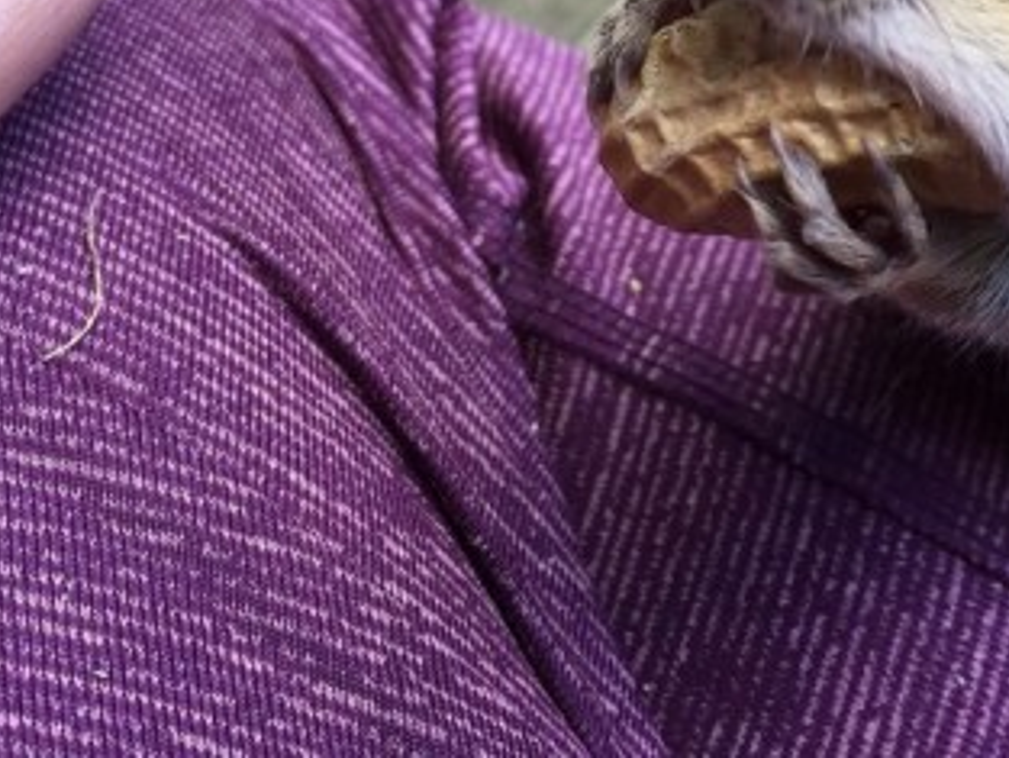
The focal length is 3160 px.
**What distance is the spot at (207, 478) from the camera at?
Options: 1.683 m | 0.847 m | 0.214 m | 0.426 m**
0.214 m

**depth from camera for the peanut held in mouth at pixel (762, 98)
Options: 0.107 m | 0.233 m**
0.233 m

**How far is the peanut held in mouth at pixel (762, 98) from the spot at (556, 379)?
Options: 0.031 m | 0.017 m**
0.031 m

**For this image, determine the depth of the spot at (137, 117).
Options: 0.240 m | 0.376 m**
0.240 m

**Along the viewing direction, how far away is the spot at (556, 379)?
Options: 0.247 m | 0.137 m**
0.247 m

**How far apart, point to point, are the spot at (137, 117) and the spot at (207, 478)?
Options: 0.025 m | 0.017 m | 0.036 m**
0.036 m

